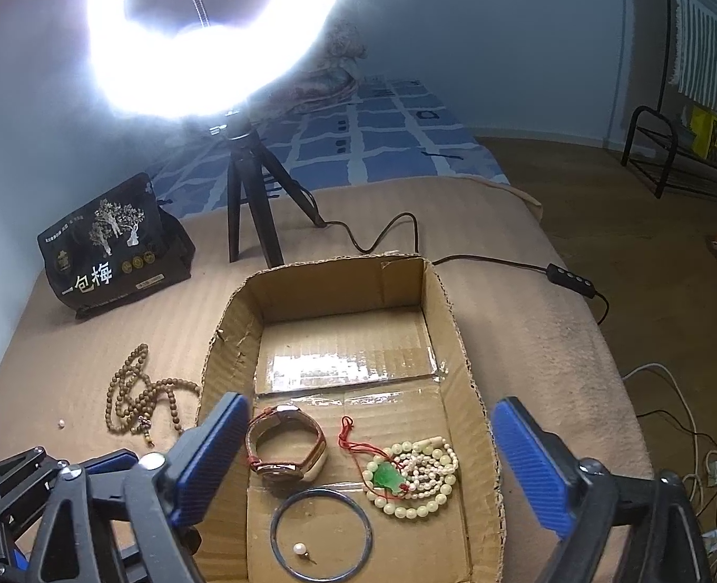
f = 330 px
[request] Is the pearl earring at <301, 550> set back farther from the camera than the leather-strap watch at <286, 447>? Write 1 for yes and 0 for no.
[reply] 0
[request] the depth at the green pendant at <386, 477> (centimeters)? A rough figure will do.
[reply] The estimated depth of the green pendant at <386, 477> from the camera is 19 cm.
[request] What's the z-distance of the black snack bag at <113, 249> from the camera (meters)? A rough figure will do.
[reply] Measured from the camera, the black snack bag at <113, 249> is 0.34 m away.
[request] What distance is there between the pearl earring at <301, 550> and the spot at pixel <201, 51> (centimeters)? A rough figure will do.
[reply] The estimated distance from the spot at pixel <201, 51> to the pearl earring at <301, 550> is 39 cm.
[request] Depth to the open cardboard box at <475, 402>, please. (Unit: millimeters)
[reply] From where the picture was taken, the open cardboard box at <475, 402> is about 176 mm away.
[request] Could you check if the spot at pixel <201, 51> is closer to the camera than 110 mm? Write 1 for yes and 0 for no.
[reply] 0
